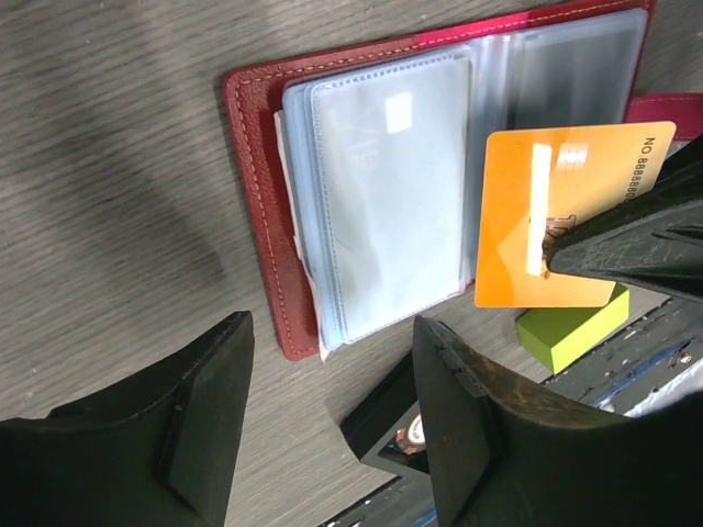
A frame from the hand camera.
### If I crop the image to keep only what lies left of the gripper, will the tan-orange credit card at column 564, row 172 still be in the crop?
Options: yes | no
no

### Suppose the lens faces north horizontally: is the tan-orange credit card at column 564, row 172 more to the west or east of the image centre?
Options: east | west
east

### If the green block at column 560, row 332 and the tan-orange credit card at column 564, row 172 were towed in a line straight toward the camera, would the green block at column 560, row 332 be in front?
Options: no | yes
no

